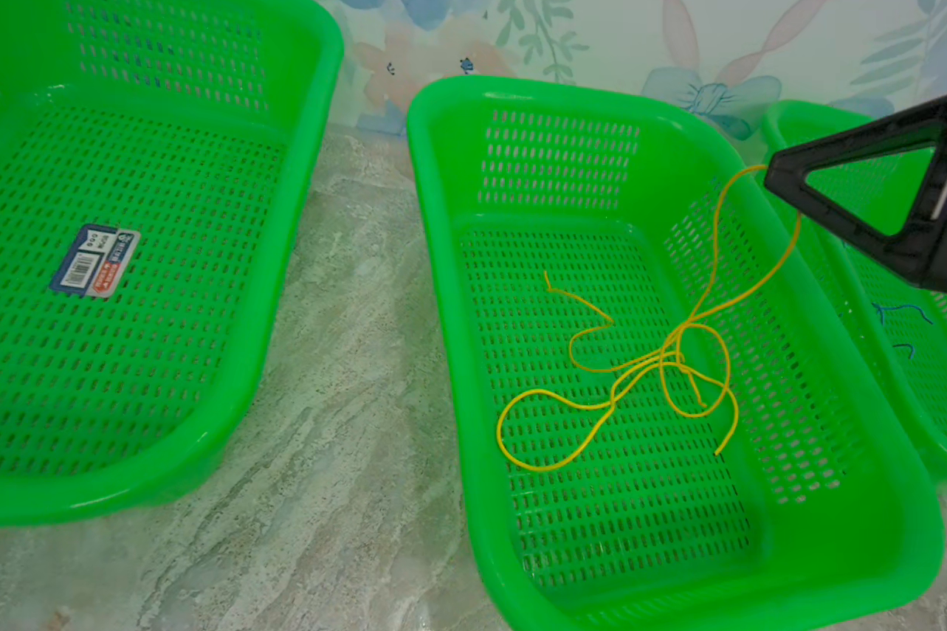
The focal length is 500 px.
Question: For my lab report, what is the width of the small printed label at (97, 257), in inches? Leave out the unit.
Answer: 1.5

